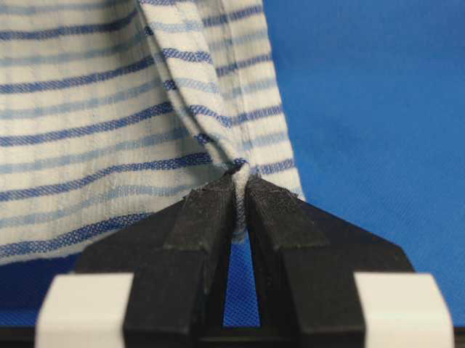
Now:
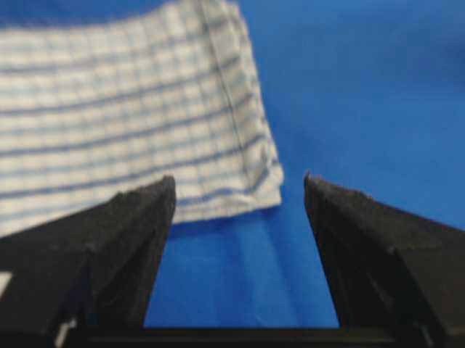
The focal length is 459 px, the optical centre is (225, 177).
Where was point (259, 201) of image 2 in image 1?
hidden
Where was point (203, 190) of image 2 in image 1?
hidden
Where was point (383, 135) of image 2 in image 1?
[452, 127]
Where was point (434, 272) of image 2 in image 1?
on the gripper
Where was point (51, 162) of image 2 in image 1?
out of view
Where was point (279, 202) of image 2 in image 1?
hidden
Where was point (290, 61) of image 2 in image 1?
[325, 23]
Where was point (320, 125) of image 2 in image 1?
[366, 112]
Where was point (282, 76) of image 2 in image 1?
[314, 42]
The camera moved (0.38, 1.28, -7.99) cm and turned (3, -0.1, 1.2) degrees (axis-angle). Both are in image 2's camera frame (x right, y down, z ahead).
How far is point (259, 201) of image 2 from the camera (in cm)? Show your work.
In image 1: hidden, so can't triangulate
Estimated depth ≈ 27.1 cm
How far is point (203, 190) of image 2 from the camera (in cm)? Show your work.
In image 1: hidden, so can't triangulate
Estimated depth ≈ 26.9 cm
